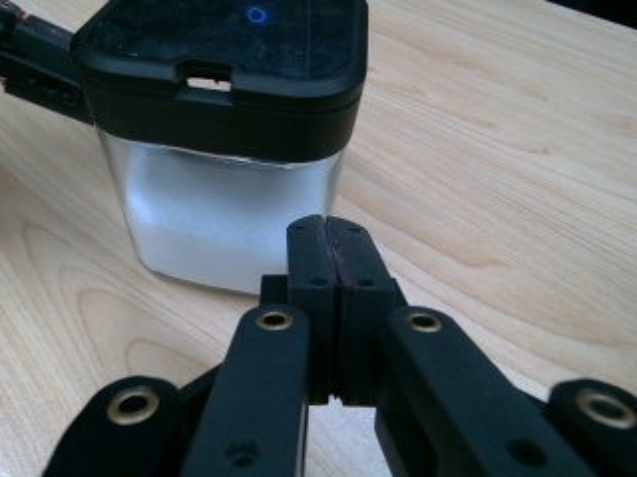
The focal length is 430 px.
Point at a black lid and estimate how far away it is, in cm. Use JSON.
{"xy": [281, 46], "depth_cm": 10.5}
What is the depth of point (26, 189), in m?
0.189
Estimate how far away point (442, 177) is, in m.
0.213
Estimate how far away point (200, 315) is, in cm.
15.3
